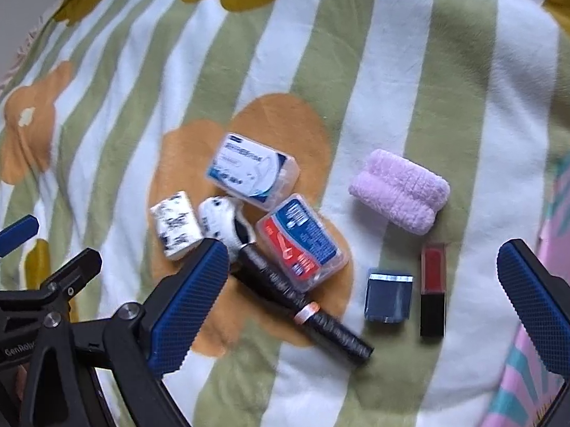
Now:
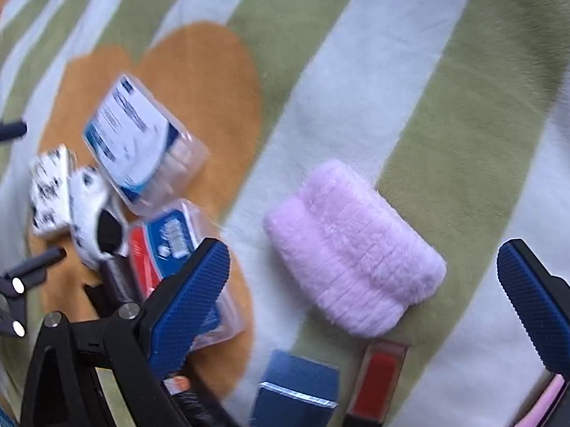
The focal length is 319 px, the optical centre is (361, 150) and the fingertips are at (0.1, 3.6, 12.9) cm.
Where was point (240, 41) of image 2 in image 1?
[302, 101]
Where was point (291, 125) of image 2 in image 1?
[347, 140]
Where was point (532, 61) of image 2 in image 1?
[469, 72]
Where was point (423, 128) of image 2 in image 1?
[419, 124]
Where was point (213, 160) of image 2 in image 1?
[305, 171]
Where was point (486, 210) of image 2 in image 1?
[463, 156]
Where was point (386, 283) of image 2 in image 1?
[420, 195]
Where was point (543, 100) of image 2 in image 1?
[481, 91]
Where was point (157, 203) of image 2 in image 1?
[278, 200]
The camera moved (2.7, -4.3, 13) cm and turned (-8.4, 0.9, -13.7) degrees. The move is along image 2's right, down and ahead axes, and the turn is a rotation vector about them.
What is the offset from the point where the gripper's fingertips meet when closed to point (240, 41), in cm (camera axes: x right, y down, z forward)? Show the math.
In image 1: (302, 101)
Lens distortion: too large to triangulate
Depth ≈ 17.4 cm
Right of the camera ≈ -7.3 cm
Down from the camera ≈ -6.6 cm
From the fingertips = (right, down, depth) - fingertips = (-7.3, -6.6, 17.4) - (0.1, 3.6, 12.9) = (-7.4, -10.2, 4.5) cm
Between the fingers? no
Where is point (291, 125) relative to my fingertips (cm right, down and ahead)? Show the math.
In image 1: (347, 140)
Lens distortion: small
Without the rotation = (347, 140) rotated by (8.4, -0.9, 13.7) degrees = (350, 89)
Shift in x = 350 - 291 = 59 px
Pixels from centre = 350 - 361 = -11 px
Depth = (focal length × move right - pixels from centre × move ahead) / shift = (319 × 2.7 - (-11) × 13) / 59 = (861.3 - (-143)) / 59 = 1004.3 / 59 = 17.0 cm
Right of the camera = (x - centre x) × depth / focal length = (291 - 361) × 17.0 / 319 = -3.7 cm
Down from the camera = (y - centre y) × depth / focal length = (125 - 150) × 17.0 / 319 = -1.3 cm
From the fingertips = (right, down, depth) - fingertips = (-3.7, -1.3, 17.0) - (0.1, 3.6, 12.9) = (-3.8, -4.9, 4.1) cm
Between the fingers? no
